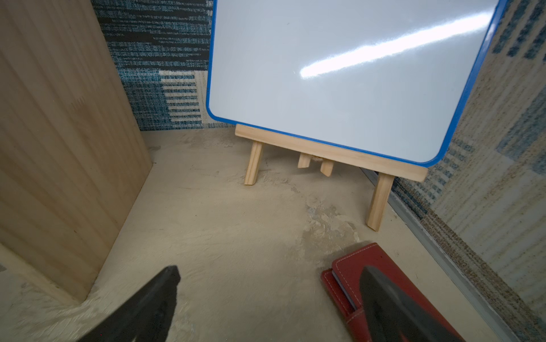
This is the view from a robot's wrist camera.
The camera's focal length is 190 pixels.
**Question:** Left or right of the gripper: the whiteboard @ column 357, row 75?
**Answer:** I'm going with right.

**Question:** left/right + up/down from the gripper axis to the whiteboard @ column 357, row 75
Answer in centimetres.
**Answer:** Shift 9.5 centimetres right and 8.0 centimetres up.

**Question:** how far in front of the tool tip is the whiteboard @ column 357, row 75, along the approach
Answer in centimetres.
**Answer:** 17.1 centimetres from the fingertips.

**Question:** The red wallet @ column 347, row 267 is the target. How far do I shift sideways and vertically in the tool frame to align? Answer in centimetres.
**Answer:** The gripper should go 7.6 centimetres right and 7.8 centimetres down.

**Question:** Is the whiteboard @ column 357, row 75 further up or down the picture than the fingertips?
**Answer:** The whiteboard @ column 357, row 75 is further up in the picture.

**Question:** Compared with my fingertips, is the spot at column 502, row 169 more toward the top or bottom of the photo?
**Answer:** The spot at column 502, row 169 is nearer the top of the photo than the fingertips.

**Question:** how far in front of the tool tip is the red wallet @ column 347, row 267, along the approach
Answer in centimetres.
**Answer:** The red wallet @ column 347, row 267 is 6.7 centimetres ahead.

